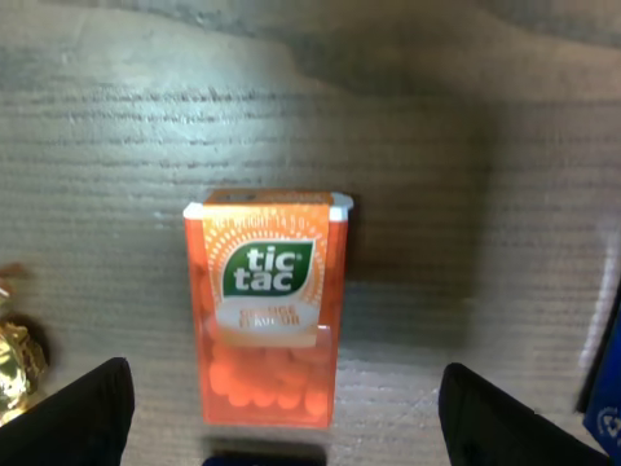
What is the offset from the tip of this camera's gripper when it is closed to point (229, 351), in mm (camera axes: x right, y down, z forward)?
(-14, -5, 12)

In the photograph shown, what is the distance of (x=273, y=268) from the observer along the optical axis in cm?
10.0

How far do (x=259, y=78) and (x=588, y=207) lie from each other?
0.088 metres

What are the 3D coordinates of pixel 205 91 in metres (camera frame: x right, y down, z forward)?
(-0.026, -0.034, 0.099)

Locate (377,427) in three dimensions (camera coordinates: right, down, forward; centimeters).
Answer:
(2.0, 6.0, 13.1)

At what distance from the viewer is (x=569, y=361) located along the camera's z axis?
0.409ft

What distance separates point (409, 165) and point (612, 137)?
48mm

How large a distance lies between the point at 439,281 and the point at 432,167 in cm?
3.1

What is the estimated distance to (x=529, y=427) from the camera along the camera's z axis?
0.070 meters

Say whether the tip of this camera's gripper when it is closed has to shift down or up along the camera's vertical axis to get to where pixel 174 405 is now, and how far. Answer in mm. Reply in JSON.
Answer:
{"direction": "down", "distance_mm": 18}

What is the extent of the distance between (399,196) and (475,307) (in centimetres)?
3.9

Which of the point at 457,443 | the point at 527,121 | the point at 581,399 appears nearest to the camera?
the point at 457,443

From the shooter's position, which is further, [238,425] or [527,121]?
[238,425]

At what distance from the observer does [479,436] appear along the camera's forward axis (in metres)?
0.073

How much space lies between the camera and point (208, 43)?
0.096 meters

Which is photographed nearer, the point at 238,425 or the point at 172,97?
the point at 172,97

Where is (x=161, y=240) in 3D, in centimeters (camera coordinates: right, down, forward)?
(-4.1, 0.2, 11.1)

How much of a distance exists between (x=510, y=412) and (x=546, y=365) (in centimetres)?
6.2

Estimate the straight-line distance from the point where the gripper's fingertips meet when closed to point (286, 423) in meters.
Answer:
0.029

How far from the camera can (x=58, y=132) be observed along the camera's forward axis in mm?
101

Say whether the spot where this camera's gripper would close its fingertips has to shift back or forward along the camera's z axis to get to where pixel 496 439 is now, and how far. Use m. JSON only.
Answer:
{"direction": "back", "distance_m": 0.027}

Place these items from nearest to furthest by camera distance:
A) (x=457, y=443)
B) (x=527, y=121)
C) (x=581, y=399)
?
(x=457, y=443), (x=527, y=121), (x=581, y=399)

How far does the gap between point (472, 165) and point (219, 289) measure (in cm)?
7.0

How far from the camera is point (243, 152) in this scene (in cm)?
10.4

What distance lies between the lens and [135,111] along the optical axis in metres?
0.100

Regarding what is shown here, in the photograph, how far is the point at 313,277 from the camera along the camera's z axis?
10.2 centimetres
